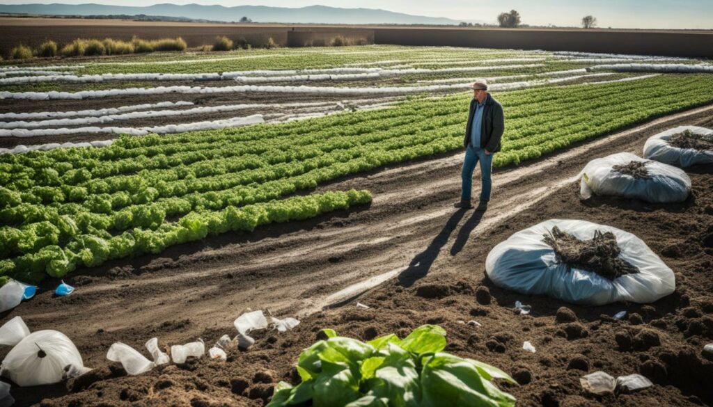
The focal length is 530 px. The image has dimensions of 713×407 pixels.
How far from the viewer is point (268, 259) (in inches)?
349

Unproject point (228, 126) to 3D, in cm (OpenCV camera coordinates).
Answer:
(-427, -257, 1770)

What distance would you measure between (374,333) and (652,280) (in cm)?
369

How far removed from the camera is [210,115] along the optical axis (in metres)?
19.5

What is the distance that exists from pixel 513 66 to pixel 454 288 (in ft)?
110

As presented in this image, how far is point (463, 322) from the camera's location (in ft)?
19.5

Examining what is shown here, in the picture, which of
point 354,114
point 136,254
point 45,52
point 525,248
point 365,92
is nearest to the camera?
point 525,248

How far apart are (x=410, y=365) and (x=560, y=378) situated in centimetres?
243

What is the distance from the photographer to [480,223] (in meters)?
10.2

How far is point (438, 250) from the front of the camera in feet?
29.8

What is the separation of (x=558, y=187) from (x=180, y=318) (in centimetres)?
892

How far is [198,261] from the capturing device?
28.6 feet

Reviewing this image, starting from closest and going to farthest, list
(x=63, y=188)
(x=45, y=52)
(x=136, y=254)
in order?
(x=136, y=254) < (x=63, y=188) < (x=45, y=52)

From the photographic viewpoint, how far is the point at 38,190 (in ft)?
35.1

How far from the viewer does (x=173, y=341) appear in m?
6.46

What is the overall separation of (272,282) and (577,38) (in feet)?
175

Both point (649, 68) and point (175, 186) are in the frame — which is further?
point (649, 68)

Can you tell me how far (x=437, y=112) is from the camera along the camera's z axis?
19.5 metres

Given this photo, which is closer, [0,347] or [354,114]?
[0,347]

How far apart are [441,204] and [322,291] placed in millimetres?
4376

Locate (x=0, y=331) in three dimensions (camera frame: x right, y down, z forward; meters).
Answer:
(-4.16, 1.50, 6.23)

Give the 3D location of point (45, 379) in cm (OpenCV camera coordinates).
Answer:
(-318, 180, 546)

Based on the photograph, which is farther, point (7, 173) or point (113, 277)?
point (7, 173)
